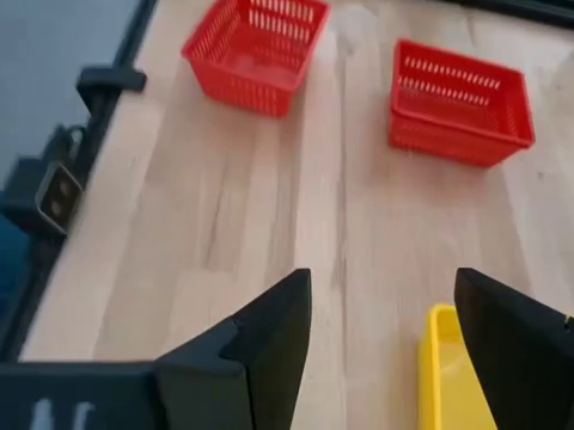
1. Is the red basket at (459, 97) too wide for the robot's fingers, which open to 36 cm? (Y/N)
N
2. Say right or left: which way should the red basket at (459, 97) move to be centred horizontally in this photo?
left
